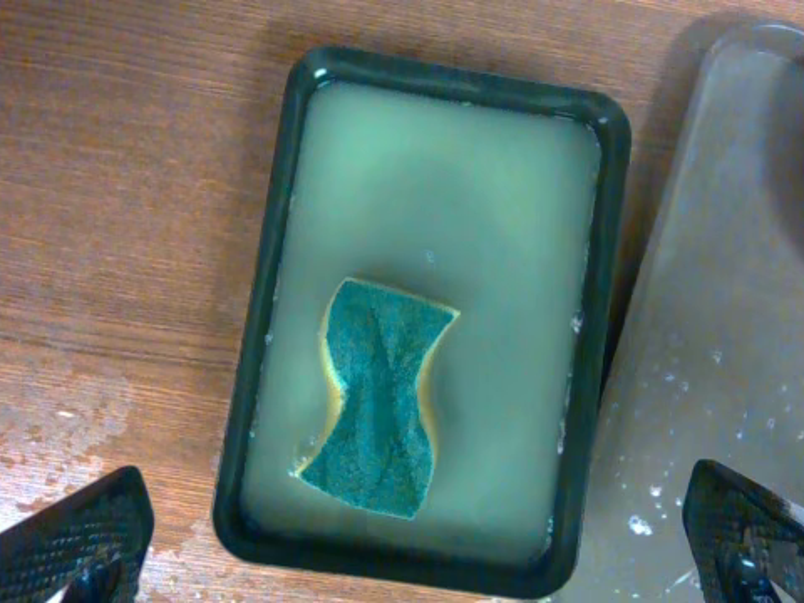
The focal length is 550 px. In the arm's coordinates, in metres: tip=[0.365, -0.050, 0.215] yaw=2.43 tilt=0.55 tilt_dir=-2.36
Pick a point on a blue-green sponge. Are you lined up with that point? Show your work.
Blue-green sponge: pixel (379, 399)
Spot straight below the gripper: (400, 401)
Gap right in the image ≈ -0.011 m
Gap up in the image ≈ 0.001 m
Image right, in the arm's axes = (cos(yaw), sin(yaw)) = (cos(2.43), sin(2.43)) = (-0.757, 0.653)
Image up, in the arm's axes = (-sin(yaw), cos(yaw)) = (-0.653, -0.757)
Move = gap right × image right + gap up × image up = -0.011 × (-0.757, 0.653) + 0.001 × (-0.653, -0.757) = (0.008, -0.008) m
Target = tip + move = (0.365, -0.050) + (0.008, -0.008) = (0.373, -0.058) m
Length of the move = √(0.008² + (-0.008)²) = 0.011 m
Lined up (within 0.02 m)? 0.011 < 0.02, so yes
